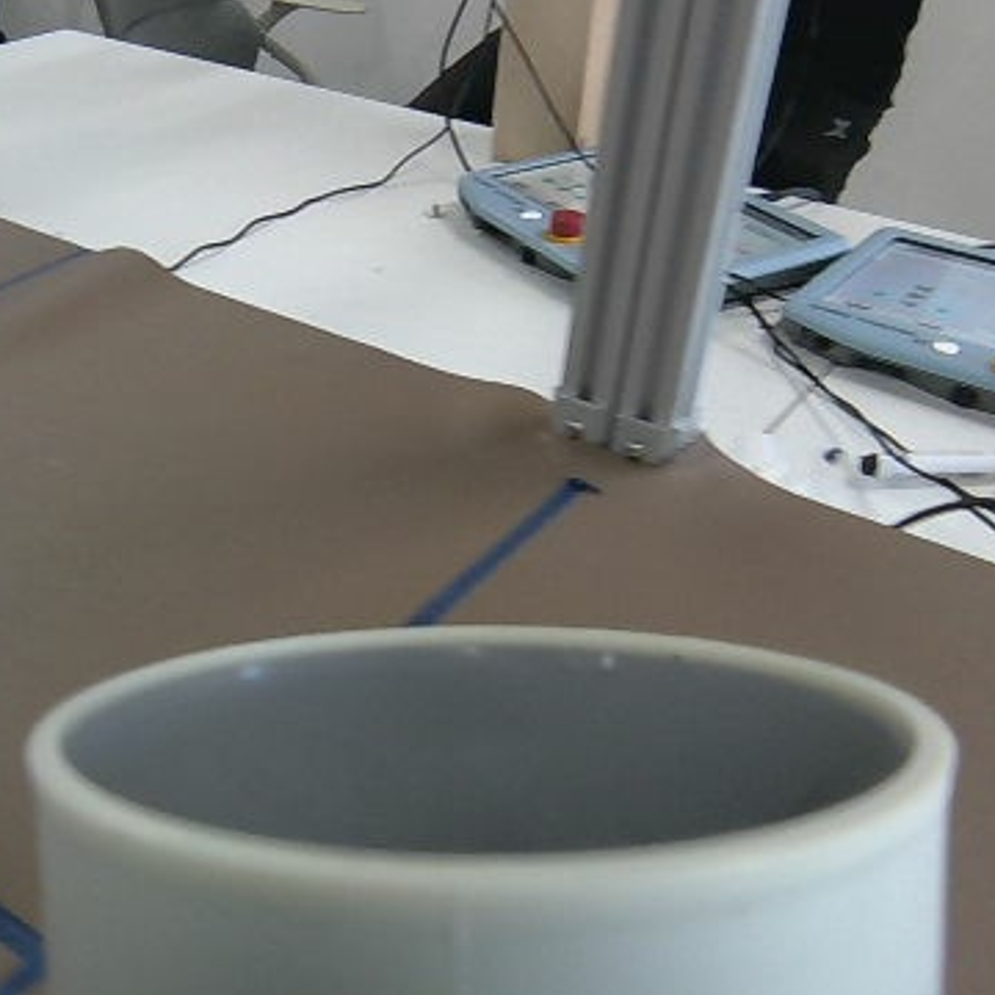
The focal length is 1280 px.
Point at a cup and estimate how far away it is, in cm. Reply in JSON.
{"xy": [446, 905], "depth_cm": 9.6}
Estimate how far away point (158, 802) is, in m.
0.143
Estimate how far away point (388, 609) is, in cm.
54.1
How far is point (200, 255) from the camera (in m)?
1.104
